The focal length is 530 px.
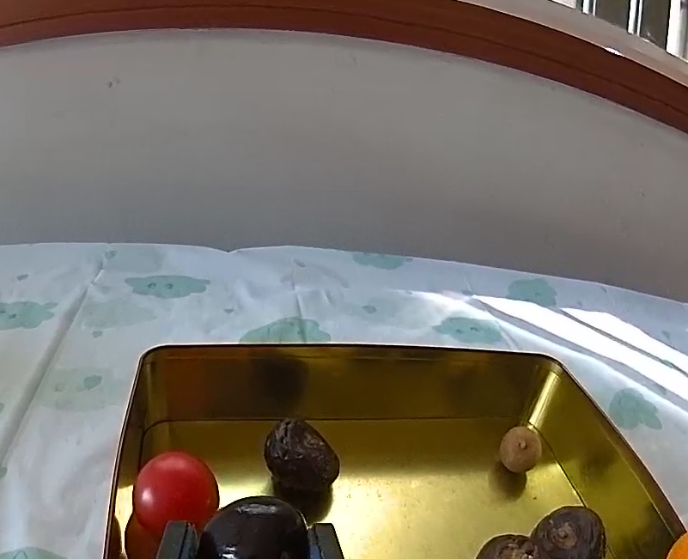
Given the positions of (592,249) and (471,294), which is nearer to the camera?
(471,294)

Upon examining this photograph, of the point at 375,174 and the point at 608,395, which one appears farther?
the point at 375,174

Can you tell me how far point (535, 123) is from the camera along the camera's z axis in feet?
2.018

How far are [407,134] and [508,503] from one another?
0.455 metres

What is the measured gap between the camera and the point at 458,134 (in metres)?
0.612

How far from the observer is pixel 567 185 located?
65.1 cm

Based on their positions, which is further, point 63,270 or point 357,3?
point 357,3

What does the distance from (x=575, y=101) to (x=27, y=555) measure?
2.321 ft

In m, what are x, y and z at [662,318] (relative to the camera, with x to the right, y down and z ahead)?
(0.374, 0.022, 0.538)

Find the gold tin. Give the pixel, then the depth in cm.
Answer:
[356, 358], 27.1 cm

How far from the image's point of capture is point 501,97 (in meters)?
0.599

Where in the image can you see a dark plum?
(251, 555)

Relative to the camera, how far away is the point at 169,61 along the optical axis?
53.7 centimetres

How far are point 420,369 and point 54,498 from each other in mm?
198

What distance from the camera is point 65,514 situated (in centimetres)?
19.5

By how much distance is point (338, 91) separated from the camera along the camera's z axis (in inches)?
22.71

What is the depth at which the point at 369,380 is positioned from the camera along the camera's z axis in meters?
0.279

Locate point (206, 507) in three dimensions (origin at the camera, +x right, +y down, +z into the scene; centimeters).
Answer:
(-4.5, 7.6, 16.1)

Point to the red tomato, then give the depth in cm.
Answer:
[175, 490], 15.6 cm

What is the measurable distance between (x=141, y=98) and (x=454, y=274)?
387mm
